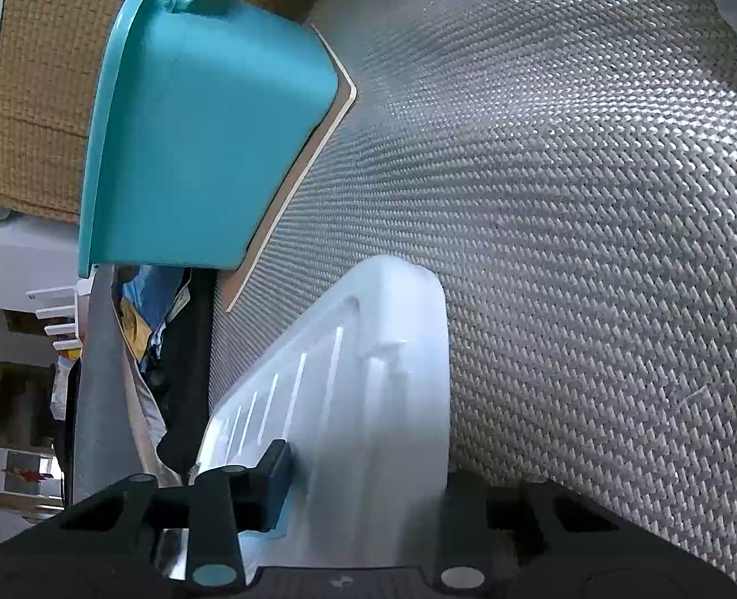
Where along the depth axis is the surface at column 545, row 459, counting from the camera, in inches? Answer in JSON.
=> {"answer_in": 3.9}
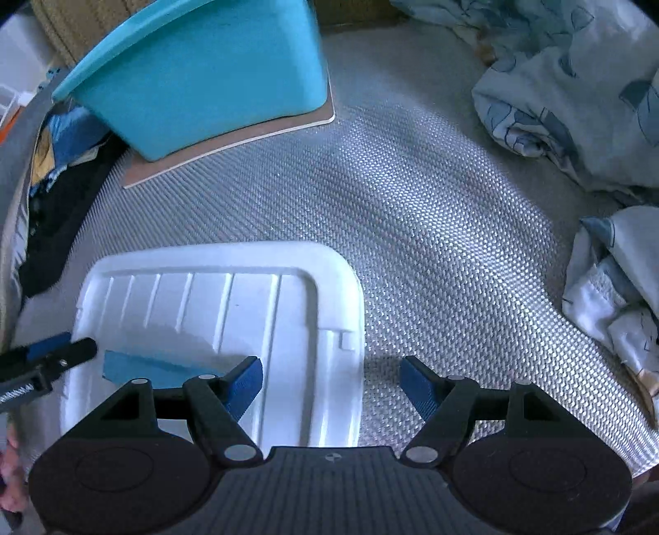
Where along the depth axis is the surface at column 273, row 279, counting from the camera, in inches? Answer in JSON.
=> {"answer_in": 7.1}
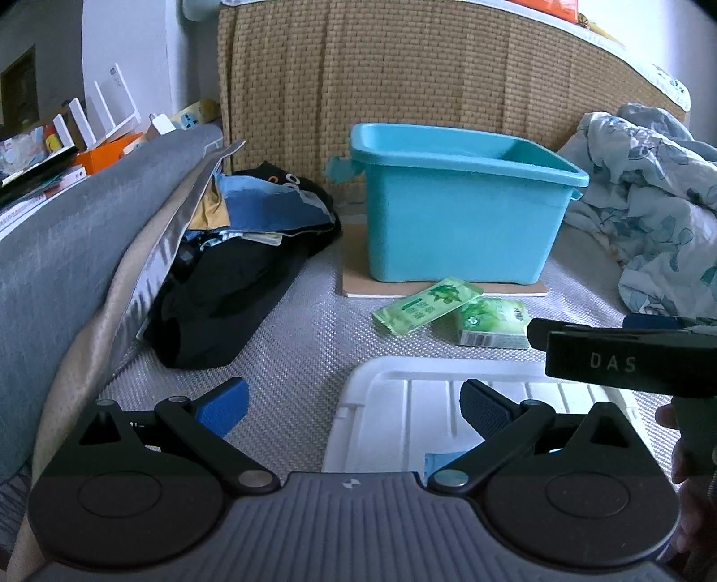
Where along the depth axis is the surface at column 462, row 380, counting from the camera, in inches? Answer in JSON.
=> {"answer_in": 9.7}
